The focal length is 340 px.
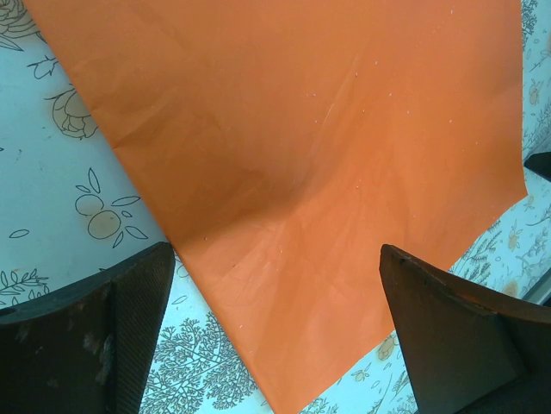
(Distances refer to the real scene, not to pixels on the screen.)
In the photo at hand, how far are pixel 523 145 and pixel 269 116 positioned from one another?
25.0 cm

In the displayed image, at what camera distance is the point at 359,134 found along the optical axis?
191mm

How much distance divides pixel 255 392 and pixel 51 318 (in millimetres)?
161

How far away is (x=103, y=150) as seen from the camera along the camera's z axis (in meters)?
0.130

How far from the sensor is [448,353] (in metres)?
0.089

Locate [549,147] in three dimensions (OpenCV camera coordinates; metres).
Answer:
(0.257, -0.056, 0.309)

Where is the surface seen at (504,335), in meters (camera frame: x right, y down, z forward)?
(0.047, 0.026, 0.067)

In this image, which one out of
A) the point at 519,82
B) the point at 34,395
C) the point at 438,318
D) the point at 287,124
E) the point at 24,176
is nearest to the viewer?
the point at 34,395

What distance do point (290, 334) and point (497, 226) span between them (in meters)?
0.219

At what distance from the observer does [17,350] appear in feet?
0.201

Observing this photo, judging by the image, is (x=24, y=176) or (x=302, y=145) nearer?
(x=24, y=176)

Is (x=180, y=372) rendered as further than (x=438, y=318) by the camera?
Yes

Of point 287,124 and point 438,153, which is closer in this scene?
point 287,124

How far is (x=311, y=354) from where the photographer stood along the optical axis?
0.705ft

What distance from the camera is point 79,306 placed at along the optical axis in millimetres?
81

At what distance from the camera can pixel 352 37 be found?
0.569 feet

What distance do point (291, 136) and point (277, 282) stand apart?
0.261ft

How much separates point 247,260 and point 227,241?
0.016 meters

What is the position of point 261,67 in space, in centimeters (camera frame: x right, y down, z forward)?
(-0.5, -6.4, 15.3)

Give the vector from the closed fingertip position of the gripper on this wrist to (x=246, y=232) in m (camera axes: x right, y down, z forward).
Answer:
(-0.014, -0.006, 0.020)

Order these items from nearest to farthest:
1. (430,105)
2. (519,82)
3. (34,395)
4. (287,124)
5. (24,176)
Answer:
1. (34,395)
2. (24,176)
3. (287,124)
4. (430,105)
5. (519,82)

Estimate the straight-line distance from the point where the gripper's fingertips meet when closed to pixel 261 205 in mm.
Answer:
29

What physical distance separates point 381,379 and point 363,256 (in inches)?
4.57

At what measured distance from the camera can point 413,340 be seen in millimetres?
111

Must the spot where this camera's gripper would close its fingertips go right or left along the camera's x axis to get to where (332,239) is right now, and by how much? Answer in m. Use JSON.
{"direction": "right", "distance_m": 0.035}

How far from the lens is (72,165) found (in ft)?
0.414

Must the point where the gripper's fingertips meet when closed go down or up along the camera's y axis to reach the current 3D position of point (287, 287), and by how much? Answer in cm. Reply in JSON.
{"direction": "down", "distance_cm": 2.7}
